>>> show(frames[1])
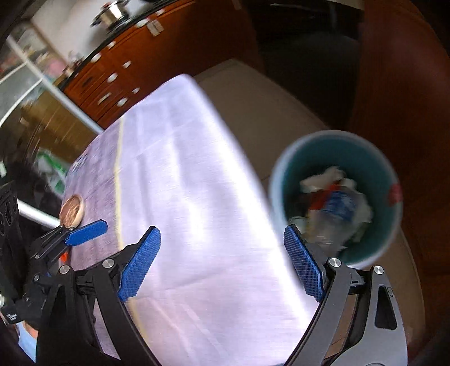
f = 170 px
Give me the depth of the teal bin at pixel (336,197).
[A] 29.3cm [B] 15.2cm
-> [A] 29.3cm
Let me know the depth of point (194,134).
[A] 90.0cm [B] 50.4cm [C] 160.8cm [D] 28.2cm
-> [D] 28.2cm
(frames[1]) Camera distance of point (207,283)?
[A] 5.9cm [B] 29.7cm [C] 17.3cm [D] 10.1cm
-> [C] 17.3cm
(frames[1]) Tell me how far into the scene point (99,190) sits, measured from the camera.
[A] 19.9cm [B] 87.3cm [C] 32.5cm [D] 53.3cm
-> [C] 32.5cm
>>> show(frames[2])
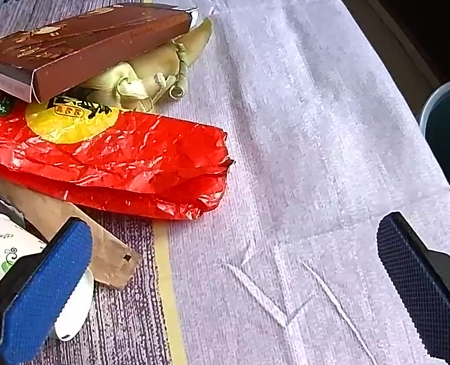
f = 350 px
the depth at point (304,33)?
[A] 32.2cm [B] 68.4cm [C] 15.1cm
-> [A] 32.2cm
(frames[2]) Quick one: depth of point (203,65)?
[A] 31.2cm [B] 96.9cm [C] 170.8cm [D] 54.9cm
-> [A] 31.2cm
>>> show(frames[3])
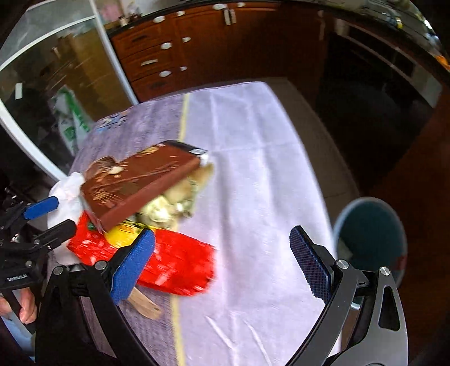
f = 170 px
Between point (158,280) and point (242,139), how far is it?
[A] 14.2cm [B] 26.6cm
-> [B] 26.6cm
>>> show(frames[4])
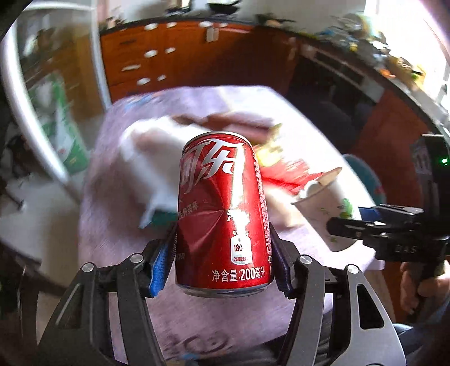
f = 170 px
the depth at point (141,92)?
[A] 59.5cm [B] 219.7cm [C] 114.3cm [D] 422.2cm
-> [C] 114.3cm
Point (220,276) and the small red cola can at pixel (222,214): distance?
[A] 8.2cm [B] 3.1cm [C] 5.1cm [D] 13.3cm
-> [B] 3.1cm
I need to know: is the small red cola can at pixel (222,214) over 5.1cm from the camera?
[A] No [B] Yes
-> [B] Yes
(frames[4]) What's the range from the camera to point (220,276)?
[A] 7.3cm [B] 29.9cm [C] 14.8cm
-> [A] 7.3cm
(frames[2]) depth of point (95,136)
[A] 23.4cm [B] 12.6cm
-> [A] 23.4cm
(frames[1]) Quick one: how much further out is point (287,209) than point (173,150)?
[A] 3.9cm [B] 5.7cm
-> [B] 5.7cm
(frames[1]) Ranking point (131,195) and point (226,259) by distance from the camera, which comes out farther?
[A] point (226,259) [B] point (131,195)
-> [B] point (131,195)
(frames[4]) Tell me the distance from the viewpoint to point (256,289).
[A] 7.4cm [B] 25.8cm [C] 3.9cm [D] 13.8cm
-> [A] 7.4cm
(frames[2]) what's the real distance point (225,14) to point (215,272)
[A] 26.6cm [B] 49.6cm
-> [A] 26.6cm
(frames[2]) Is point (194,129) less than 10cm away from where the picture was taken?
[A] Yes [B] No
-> [B] No
